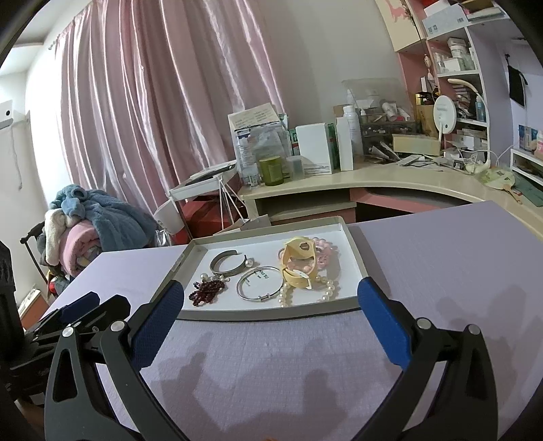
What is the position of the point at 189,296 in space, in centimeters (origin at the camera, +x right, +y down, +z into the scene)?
(-12.5, 11.6, 28.7)

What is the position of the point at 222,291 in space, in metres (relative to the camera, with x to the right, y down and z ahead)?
(-0.072, 0.104, 0.290)

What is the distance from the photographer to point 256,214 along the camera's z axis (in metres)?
0.71

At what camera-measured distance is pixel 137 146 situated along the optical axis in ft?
3.03

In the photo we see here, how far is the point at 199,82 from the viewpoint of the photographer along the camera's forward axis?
81.9 cm

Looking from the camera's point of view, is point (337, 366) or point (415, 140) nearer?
point (337, 366)

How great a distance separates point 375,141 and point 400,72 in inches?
19.94

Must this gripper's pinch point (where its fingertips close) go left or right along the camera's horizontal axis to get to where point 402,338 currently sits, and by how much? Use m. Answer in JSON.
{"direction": "right", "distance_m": 0.048}

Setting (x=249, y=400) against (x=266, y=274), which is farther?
(x=266, y=274)

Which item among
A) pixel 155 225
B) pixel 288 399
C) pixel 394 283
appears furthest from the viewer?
pixel 155 225

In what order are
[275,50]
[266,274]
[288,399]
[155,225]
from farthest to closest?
[155,225] → [275,50] → [266,274] → [288,399]

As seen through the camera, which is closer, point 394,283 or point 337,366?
point 337,366

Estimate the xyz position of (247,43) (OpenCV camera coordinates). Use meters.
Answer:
(-0.120, -0.880, 0.760)

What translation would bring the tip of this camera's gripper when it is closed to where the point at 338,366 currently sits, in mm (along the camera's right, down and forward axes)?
(62, 101, 25)

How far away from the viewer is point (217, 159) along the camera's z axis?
3.231ft

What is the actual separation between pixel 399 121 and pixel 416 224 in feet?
2.39

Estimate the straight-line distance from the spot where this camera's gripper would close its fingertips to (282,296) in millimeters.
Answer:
135

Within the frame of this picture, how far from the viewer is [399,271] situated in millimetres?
239

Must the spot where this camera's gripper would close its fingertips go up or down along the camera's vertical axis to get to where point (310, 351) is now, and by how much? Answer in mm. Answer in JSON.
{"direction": "down", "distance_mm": 96}

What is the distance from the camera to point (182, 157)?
39.56 inches

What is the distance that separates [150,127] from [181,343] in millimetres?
1034

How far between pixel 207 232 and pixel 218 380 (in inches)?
24.80

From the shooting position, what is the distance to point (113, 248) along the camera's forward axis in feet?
2.69

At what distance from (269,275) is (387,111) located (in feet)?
3.07

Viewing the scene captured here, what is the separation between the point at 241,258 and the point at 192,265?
9.9 cm

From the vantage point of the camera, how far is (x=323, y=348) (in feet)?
0.59

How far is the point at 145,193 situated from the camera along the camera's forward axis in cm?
107.9
